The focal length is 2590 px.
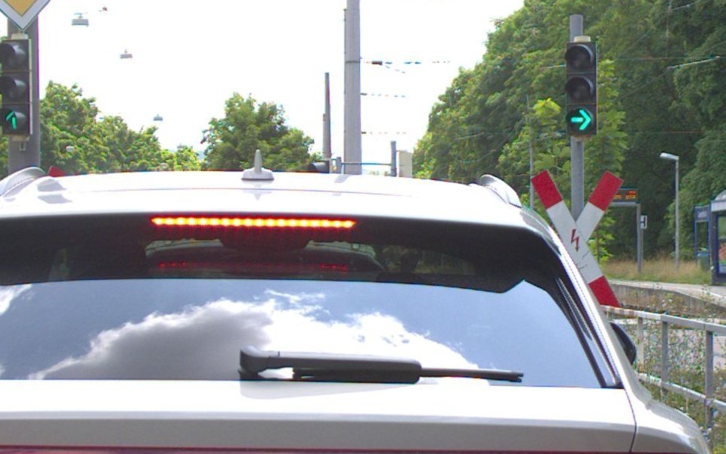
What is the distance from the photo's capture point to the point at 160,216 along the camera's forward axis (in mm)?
5000

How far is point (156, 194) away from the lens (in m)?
5.42

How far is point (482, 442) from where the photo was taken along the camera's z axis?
4.58 m

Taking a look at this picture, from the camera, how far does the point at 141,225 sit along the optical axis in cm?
501

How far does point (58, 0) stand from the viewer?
2229cm

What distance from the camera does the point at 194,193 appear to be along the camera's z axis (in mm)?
5359

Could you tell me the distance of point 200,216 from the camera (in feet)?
16.4
